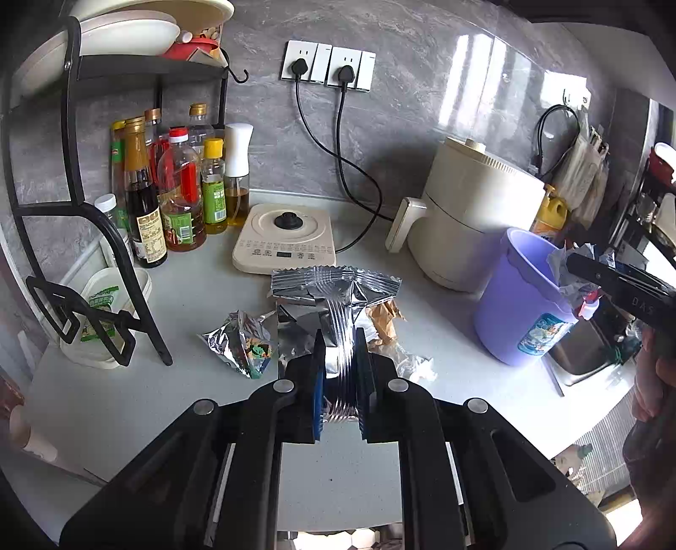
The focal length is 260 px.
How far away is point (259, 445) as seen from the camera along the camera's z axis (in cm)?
5.0

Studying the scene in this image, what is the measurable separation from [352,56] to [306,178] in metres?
0.29

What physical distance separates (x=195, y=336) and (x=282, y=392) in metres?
0.28

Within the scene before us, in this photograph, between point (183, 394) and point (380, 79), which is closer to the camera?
point (183, 394)

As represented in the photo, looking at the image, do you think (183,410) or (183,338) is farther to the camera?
(183,338)

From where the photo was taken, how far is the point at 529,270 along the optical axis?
0.26 metres

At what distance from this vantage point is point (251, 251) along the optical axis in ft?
1.34

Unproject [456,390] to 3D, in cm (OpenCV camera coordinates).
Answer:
(16.0, 15.9, 29.8)

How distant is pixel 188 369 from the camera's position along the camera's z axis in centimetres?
25.6

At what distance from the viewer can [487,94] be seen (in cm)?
42.6

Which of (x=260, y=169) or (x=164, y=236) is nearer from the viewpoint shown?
(x=164, y=236)

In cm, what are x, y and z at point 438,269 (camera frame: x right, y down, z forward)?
(18.5, -0.4, 45.3)

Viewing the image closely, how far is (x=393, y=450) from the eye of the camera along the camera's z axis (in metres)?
0.23

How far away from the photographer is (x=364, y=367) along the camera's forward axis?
0.09m

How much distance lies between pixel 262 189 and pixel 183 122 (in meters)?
0.25

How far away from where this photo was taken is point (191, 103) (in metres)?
0.40

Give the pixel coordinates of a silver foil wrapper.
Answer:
(333, 292)

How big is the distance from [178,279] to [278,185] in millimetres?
306
